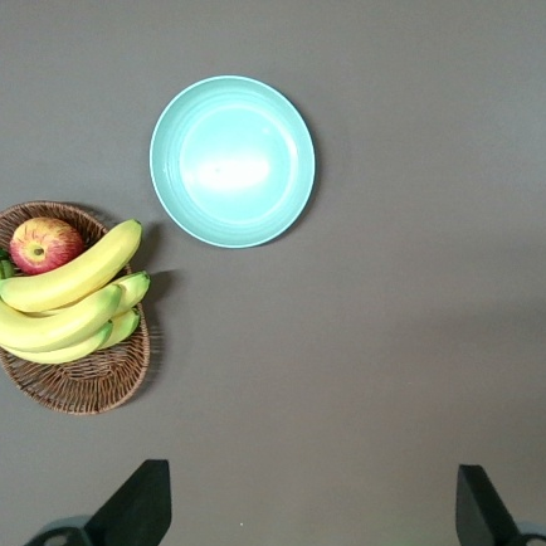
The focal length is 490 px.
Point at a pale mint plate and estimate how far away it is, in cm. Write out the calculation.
Location: (234, 160)
Endpoints: (232, 76), (232, 247)
Size in the image = 247 - 76 = 171 px
Actual size: about 19.8 cm
Distance = focal length * actual size / size in the image = 490 * 19.8 / 171 = 56.7 cm
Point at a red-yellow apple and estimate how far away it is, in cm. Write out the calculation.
Location: (45, 243)
Endpoints: (32, 219), (57, 267)
Size in the image = sqrt((57 - 32)^2 + (267 - 219)^2) = 54 px
Actual size: about 6.1 cm
Distance = focal length * actual size / size in the image = 490 * 6.1 / 54 = 55.4 cm
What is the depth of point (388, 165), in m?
0.599
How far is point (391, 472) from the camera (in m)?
0.686
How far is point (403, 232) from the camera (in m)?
0.615
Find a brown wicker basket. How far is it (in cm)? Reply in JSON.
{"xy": [77, 379], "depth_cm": 65.9}
